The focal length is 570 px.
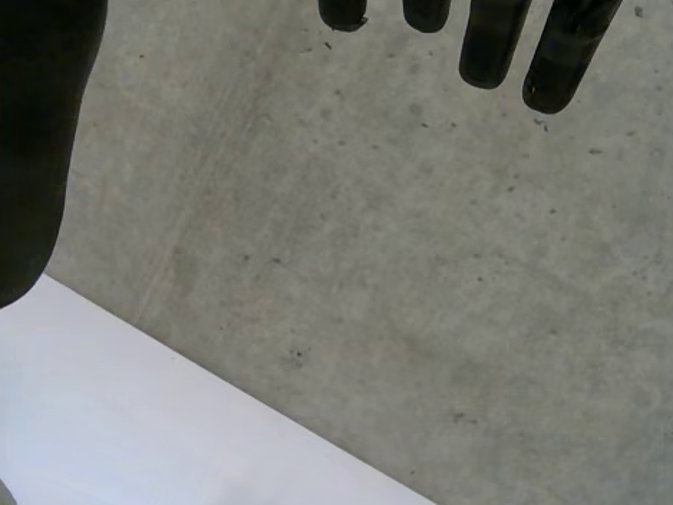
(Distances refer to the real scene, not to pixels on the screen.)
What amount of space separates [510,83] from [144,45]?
0.44 m

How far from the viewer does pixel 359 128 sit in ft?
2.15

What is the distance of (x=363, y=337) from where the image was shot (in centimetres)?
68.0

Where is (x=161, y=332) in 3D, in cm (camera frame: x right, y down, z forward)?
(-22.5, 10.2, 72.3)

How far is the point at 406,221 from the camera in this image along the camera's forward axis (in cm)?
65.6

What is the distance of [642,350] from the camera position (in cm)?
62.6

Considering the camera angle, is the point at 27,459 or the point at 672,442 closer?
the point at 27,459

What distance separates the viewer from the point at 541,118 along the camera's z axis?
2.026ft

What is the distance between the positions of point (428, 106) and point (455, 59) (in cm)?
6.0

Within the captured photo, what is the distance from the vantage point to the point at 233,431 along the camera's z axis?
62.0cm

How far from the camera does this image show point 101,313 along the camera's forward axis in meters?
0.72

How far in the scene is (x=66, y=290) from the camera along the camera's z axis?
0.73 metres

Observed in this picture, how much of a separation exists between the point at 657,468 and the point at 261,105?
606 mm

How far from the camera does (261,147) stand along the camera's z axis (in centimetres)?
67.6

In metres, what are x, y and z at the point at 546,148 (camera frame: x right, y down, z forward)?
(0.229, -0.114, 0.621)

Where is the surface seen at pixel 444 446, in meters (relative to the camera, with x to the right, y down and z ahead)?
(0.126, 0.228, 0.678)

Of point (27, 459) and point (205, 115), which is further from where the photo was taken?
point (205, 115)

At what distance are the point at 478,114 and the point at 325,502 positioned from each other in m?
0.44

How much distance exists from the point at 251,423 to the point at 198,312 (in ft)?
0.51

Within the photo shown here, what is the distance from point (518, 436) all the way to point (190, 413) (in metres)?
0.37
